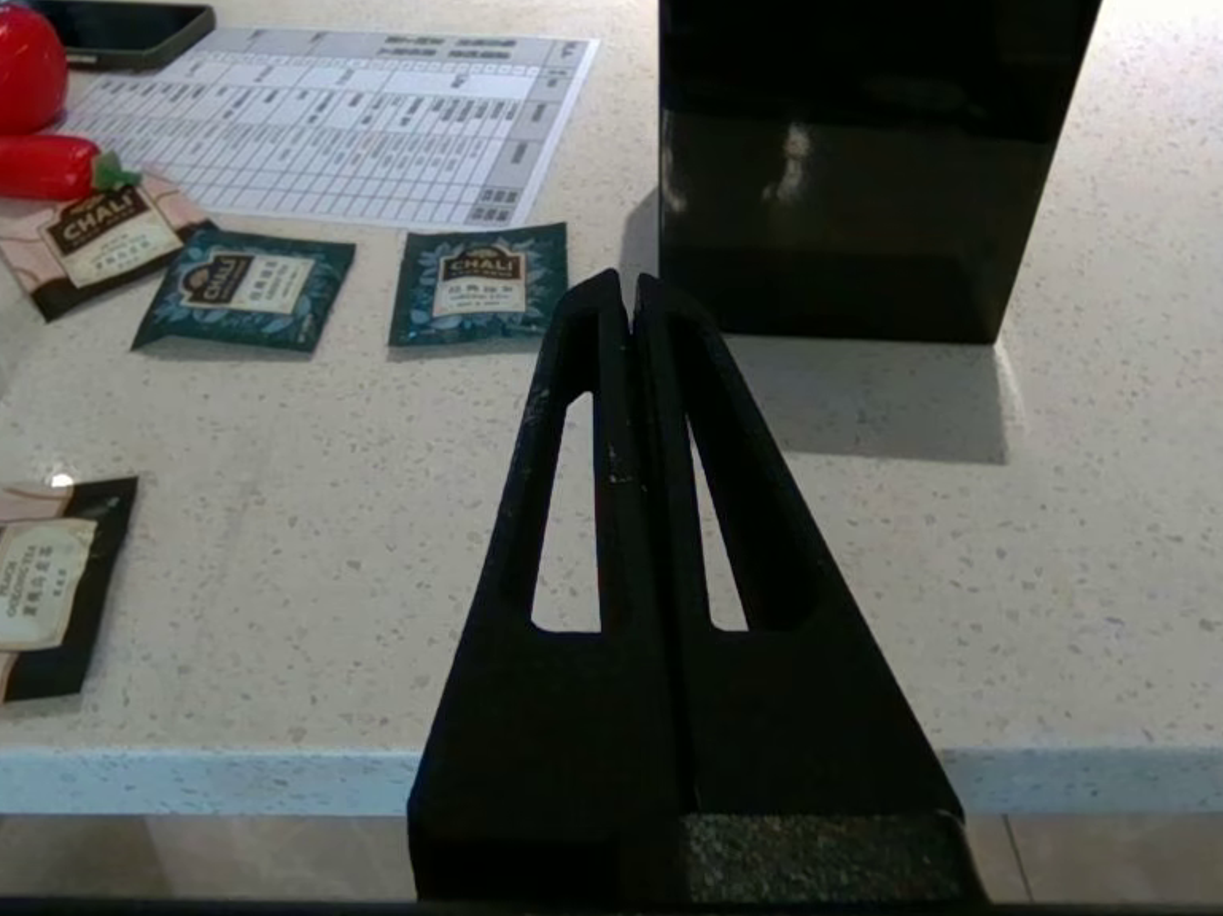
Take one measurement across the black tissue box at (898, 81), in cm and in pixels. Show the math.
Real size ≈ 13.1 cm
Opposite edges: (659, 70), (1072, 90)
Size in pixels = sqrt((1072 - 659)^2 + (90 - 70)^2) = 413 px
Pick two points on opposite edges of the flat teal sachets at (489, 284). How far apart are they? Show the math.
Real size ≈ 7.2 cm
Opposite edges: (398, 291), (566, 279)
Size in pixels = sqrt((566 - 398)^2 + (291 - 279)^2) = 168 px
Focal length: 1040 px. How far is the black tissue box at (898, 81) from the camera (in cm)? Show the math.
Depth = focal length * real size / size in pixels = 1040 * 13.1 / 413 = 33.0 cm
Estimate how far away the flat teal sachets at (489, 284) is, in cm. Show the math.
Depth = focal length * real size / size in pixels = 1040 * 7.2 / 168 = 44.6 cm
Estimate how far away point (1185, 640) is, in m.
0.30
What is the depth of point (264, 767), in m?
0.29
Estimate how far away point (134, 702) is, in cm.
30.8
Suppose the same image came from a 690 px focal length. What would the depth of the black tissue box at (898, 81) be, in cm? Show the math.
Depth = focal length * real size / size in pixels = 690 * 13.1 / 413 = 21.9 cm
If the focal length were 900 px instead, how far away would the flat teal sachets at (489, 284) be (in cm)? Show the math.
Depth = focal length * real size / size in pixels = 900 * 7.2 / 168 = 38.6 cm
